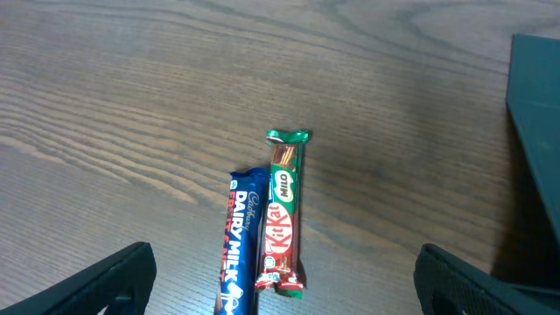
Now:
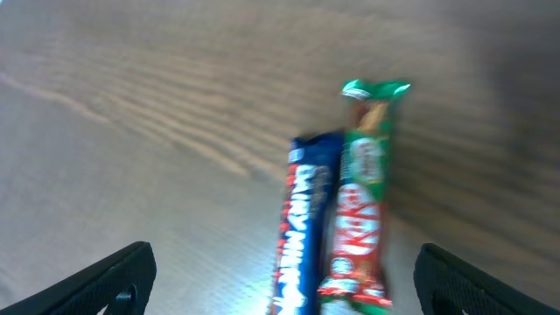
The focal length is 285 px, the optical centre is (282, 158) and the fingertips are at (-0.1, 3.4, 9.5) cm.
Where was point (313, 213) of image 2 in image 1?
[247, 226]
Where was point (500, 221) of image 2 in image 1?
[371, 222]
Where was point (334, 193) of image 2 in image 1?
[265, 210]
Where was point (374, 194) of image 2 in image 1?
[290, 209]
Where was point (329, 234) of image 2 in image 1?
[261, 240]
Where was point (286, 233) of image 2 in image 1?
[229, 242]
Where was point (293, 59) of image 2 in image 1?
[229, 113]
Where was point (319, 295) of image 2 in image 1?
[255, 288]
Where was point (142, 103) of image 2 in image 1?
[97, 145]
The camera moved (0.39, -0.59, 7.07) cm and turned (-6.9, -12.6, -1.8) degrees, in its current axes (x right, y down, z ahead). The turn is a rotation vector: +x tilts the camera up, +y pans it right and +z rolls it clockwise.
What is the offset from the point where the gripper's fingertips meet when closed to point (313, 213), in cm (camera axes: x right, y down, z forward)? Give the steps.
Same point in image 1: (247, 226)
Lens distortion: small
Without the rotation = (247, 226) rotated by (6.9, 12.6, 1.8) degrees = (309, 190)
Parallax in y = 190 − 213 = -23 px
Pixels from centre = 190 − 158 = 32 px
Depth = (focal length × move down − pixels from centre × move ahead) / parallax = (285 × (-0.59) − 32 × 7.07) / (-23) = (-168.15 − 226.24) / (-23) = -394.39 / (-23) = 17.1 cm
Right of the camera = (x − centre x) × depth / focal length = (313 − 282) × 17.1 / 285 = 1.9 cm
Down from the camera = (y − centre y) × depth / focal length = (213 − 158) × 17.1 / 285 = 3.3 cm
From the fingertips = (right, down, depth) − fingertips = (1.9, 3.3, 17.1) − (-0.1, 3.4, 9.5) = (2.0, -0.1, 7.6) cm
If I closed now, would that point be between the fingertips? no
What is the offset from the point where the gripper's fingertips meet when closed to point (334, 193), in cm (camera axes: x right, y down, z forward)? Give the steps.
Same point in image 1: (265, 210)
Lens distortion: small
Without the rotation = (265, 210) rotated by (6.9, 12.6, 1.8) degrees = (327, 176)
Parallax in y = 176 − 193 = -17 px
Pixels from centre = 176 − 158 = 18 px
Depth = (focal length × move down − pixels from centre × move ahead) / parallax = (285 × (-0.59) − 18 × 7.07) / (-17) = (-168.15 − 127.26) / (-17) = -295.41 / (-17) = 17.4 cm
Right of the camera = (x − centre x) × depth / focal length = (334 − 282) × 17.4 / 285 = 3.2 cm
Down from the camera = (y − centre y) × depth / focal length = (193 − 158) × 17.4 / 285 = 2.1 cm
From the fingertips = (right, down, depth) − fingertips = (3.2, 2.1, 17.4) − (-0.1, 3.4, 9.5) = (3.3, -1.3, 7.9) cm
If I closed now, would that point be between the fingertips? no
